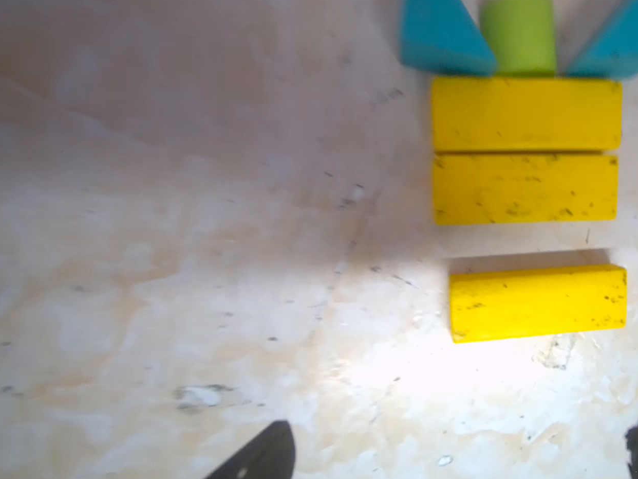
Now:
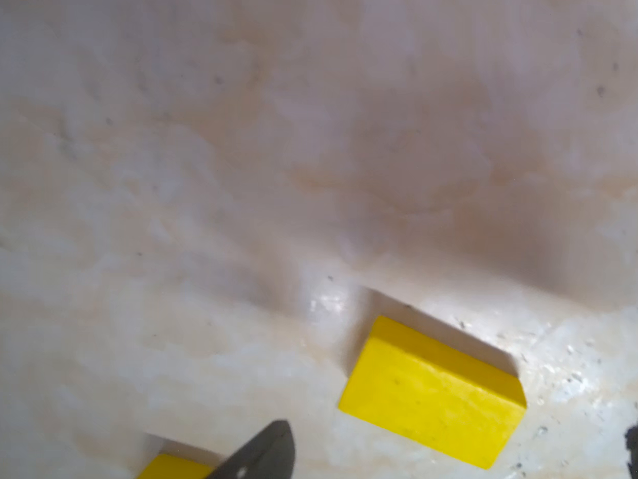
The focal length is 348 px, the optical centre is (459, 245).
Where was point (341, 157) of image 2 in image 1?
out of view
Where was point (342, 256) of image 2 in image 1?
out of view
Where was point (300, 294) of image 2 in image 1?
out of view
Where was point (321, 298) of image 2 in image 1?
out of view
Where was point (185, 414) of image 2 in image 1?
out of view
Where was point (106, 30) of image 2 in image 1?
out of view
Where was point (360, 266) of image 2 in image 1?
out of view
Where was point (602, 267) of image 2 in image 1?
out of view
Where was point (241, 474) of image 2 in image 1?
on the gripper
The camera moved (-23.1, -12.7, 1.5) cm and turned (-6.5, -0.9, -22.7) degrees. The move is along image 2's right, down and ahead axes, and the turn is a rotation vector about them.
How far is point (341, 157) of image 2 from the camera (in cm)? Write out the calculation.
Match in image 1: out of view, so can't triangulate
Depth by eye ~ 11.1 cm
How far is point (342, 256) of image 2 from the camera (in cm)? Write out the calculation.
Match in image 1: out of view, so can't triangulate
Depth by eye ~ 12.0 cm
